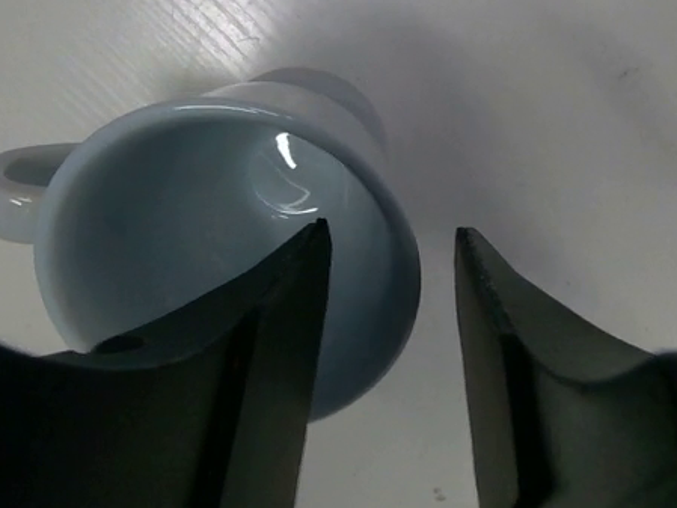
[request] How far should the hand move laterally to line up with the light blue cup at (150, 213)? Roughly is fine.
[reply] left 7 centimeters
